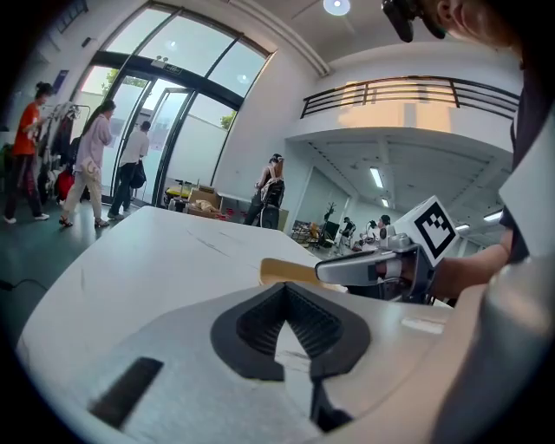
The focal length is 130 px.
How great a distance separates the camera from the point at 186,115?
1.642m

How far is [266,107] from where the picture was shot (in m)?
2.231

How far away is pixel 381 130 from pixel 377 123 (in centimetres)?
10.7

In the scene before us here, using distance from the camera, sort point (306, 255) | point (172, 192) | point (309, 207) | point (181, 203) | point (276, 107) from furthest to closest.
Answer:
point (309, 207) > point (276, 107) > point (172, 192) > point (181, 203) > point (306, 255)

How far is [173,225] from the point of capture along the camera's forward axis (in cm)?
36.0

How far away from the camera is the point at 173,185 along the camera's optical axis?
1913mm

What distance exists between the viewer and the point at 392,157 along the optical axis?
2065 millimetres

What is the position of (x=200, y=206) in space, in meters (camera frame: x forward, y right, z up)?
(1.632, -1.100, 0.186)

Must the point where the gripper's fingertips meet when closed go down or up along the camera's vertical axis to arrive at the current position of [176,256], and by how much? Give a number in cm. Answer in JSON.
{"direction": "down", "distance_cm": 2.7}

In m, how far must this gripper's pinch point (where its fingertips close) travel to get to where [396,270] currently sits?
0.129

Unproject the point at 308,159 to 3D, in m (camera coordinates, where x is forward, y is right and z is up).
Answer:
(3.322, 0.740, 1.662)

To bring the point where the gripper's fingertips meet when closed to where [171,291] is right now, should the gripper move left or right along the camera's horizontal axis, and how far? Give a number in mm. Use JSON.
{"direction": "left", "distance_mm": 182}

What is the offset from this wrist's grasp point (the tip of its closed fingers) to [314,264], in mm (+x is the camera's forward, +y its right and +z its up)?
(355, 116, -109)

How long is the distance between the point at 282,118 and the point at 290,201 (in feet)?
6.706

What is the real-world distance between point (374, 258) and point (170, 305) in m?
0.279

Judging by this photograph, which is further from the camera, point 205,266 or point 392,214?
point 392,214

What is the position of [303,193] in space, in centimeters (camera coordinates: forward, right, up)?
(366.0, 65.6, 75.9)

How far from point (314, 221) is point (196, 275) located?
14.784 feet

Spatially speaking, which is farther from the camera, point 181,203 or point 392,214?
point 392,214

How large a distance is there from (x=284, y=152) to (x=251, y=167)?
0.877m

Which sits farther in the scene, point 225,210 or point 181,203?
point 225,210

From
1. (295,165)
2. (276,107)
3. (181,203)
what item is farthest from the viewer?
(295,165)

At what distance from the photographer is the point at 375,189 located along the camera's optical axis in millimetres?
4245

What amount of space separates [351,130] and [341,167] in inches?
92.70

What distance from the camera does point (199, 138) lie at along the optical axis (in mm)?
1930

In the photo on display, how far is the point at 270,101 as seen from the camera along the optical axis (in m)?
2.213

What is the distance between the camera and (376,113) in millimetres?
1296
